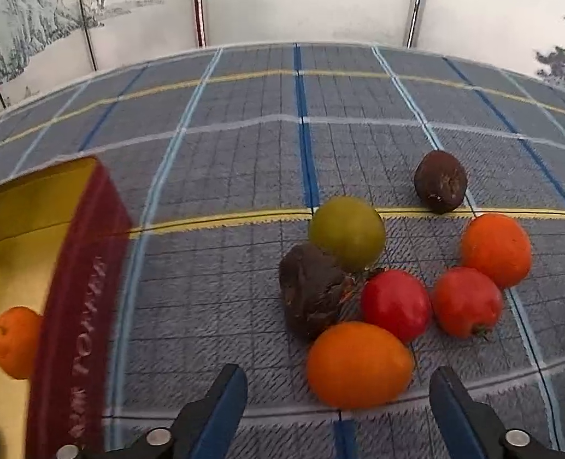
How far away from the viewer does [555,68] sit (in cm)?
55.9

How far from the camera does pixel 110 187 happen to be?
169mm

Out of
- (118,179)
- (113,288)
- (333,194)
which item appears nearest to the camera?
(113,288)

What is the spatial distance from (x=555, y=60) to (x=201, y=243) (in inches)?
35.42

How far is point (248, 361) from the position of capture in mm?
135

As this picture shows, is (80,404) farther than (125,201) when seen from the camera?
No

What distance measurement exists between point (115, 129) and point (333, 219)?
0.819 feet

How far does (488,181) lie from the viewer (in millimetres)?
210

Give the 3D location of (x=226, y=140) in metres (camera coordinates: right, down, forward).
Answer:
(-0.044, -0.068, 0.250)

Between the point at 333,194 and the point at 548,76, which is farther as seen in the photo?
the point at 548,76

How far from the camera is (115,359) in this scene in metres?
0.139

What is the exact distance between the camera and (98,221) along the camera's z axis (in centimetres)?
15.3

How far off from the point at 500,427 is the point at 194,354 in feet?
0.404

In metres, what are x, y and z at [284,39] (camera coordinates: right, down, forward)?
(-0.013, -0.453, 0.709)

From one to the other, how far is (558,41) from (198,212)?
88.4 cm

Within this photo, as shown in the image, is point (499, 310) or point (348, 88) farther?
point (348, 88)

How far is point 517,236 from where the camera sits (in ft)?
0.448

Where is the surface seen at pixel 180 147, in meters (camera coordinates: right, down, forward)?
(-0.080, -0.065, 0.248)

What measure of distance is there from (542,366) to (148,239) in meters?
0.225

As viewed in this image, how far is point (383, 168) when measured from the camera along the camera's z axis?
0.219m

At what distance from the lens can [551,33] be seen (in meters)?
0.504

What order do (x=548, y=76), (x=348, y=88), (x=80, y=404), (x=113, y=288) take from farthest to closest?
1. (x=548, y=76)
2. (x=348, y=88)
3. (x=113, y=288)
4. (x=80, y=404)

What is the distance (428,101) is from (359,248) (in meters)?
0.231
